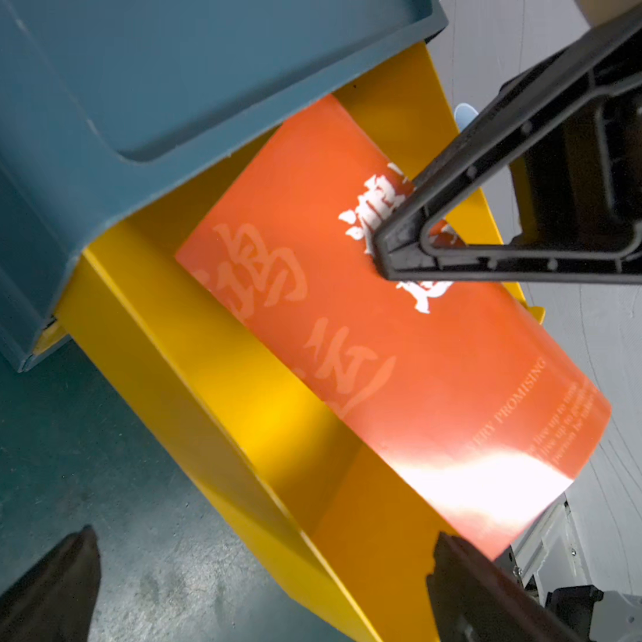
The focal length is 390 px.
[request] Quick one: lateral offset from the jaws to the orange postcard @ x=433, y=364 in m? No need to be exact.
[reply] Right: 0.05 m.
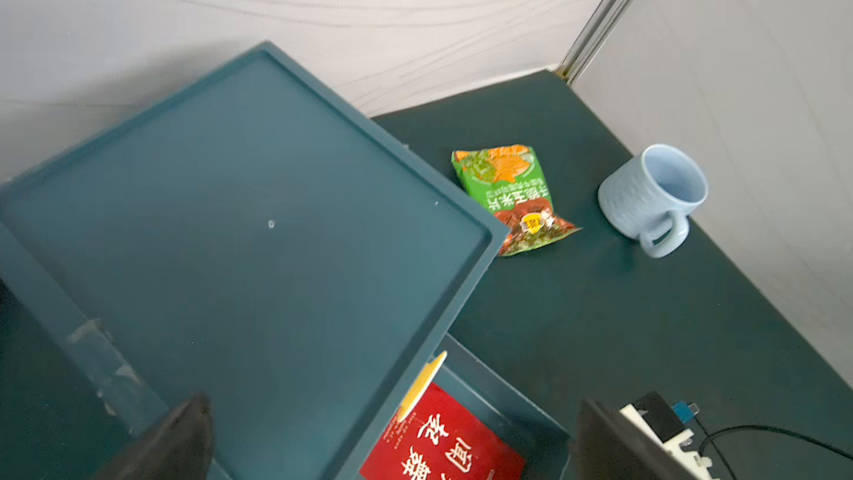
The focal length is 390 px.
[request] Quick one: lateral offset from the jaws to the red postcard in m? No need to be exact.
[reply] Right: 0.04 m.
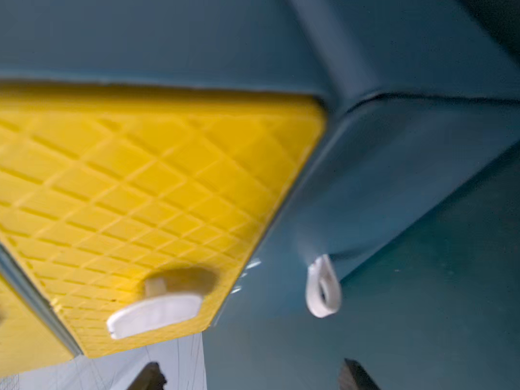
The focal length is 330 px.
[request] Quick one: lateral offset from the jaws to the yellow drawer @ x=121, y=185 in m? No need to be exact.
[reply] Left: 0.03 m.
